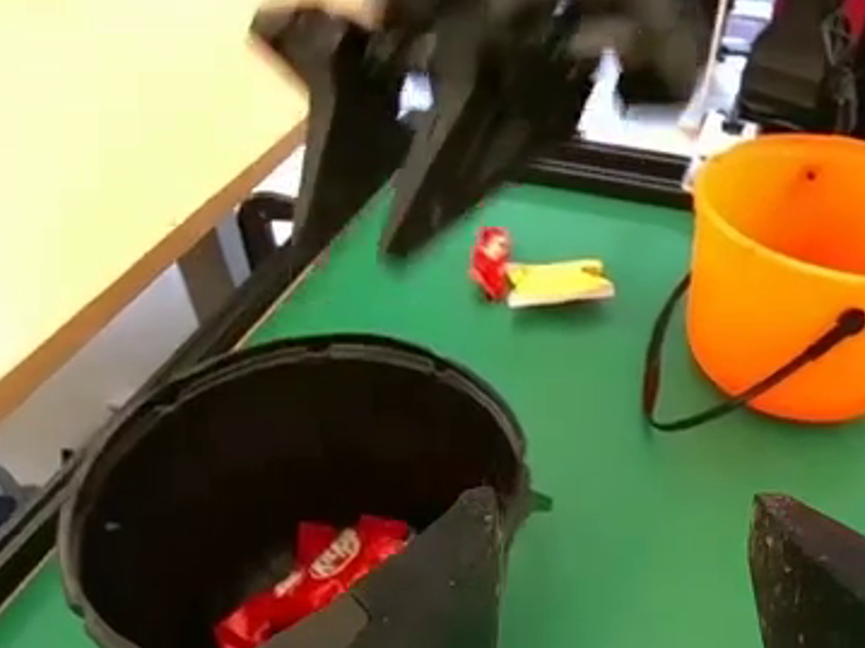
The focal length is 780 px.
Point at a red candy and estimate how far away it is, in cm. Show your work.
Location: (338, 555)
Edges: (216, 640), (375, 518)
Span in pixels = √((375 - 216)² + (640 - 518)²) = 200 px
Physical span ≈ 9.7 cm
Distance from the camera = focal length × physical span / span in pixels = 780 × 9.7 / 200 = 37.8 cm
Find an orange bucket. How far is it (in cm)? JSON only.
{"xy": [846, 242], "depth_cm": 56.3}
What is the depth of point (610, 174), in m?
0.736
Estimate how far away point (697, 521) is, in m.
0.462
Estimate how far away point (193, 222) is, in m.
0.661
